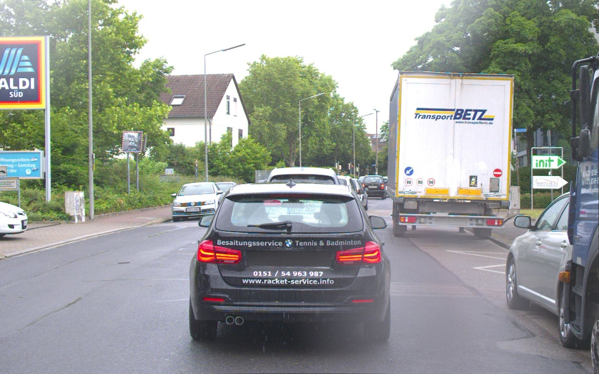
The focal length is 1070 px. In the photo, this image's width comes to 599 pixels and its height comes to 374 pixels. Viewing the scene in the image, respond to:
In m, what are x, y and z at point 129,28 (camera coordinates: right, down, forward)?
(-7.42, -6.78, 47.08)

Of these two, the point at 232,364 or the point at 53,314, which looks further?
the point at 53,314

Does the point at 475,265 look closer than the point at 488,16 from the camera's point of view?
Yes

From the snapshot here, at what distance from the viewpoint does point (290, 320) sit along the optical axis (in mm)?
8542

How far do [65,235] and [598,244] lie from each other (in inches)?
888

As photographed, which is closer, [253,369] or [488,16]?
[253,369]

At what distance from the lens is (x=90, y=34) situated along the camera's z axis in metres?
47.1

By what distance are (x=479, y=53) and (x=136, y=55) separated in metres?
17.3

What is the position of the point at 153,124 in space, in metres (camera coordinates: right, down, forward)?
(-6.38, -2.57, 47.36)

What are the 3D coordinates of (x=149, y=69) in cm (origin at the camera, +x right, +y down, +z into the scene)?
(-676, -514, 4879)

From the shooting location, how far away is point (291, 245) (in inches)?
339

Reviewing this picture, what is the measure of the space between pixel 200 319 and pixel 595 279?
3.11m

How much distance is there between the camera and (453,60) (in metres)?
52.8

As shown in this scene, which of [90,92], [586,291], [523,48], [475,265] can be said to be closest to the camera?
[586,291]

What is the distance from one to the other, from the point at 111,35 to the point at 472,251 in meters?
27.4

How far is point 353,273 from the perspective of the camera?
8605 millimetres

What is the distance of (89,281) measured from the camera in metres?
15.4

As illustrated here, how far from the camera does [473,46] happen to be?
53260 mm

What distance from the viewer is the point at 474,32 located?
5296 cm

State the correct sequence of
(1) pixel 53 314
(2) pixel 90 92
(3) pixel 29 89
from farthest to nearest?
(2) pixel 90 92 > (3) pixel 29 89 > (1) pixel 53 314

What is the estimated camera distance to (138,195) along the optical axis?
149 ft

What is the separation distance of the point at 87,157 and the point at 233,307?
3546 cm

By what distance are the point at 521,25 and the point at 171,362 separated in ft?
151
